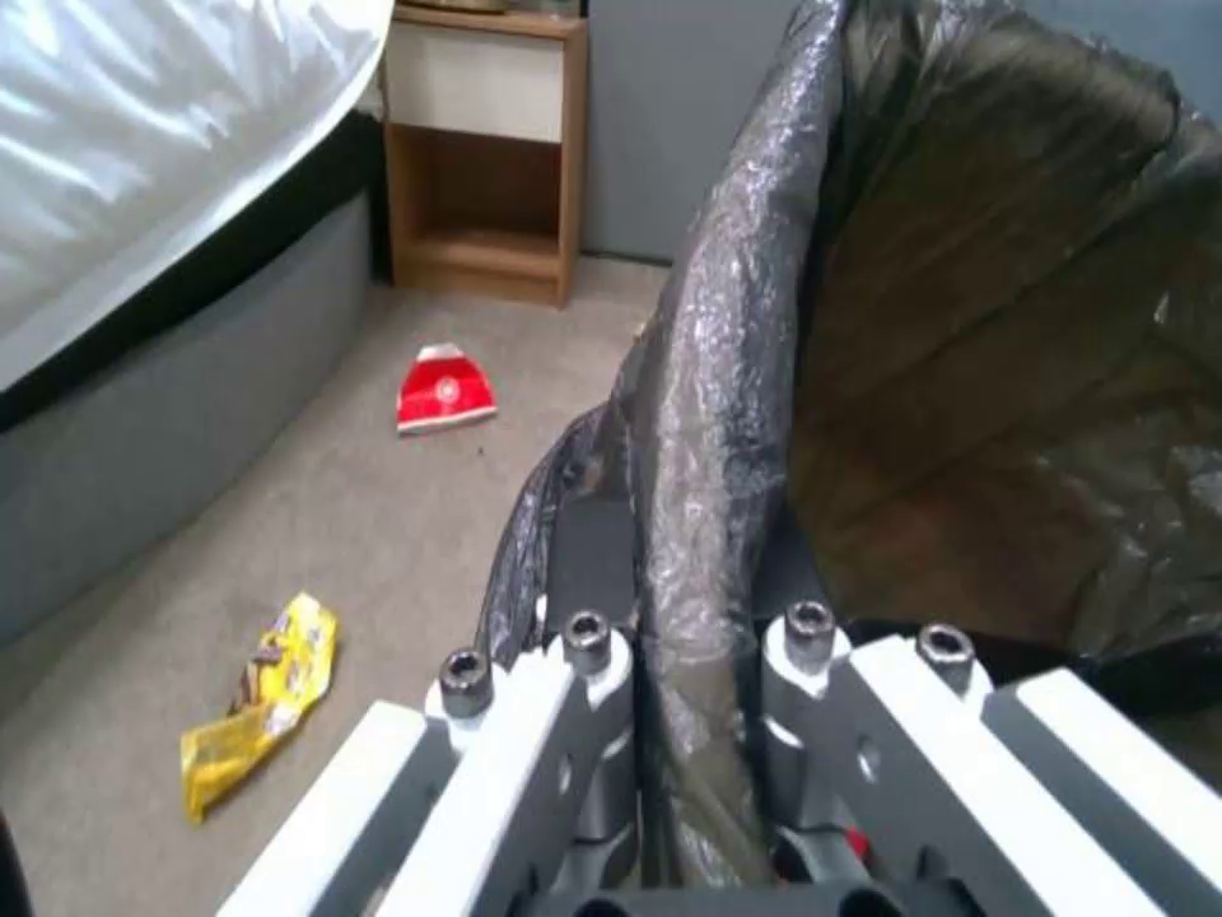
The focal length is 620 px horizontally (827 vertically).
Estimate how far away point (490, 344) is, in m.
1.254
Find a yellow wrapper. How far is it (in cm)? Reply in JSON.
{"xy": [261, 721], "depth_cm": 57.9}
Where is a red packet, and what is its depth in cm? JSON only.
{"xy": [444, 390], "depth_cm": 103.4}
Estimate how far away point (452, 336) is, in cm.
125.5
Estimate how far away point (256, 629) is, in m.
0.664
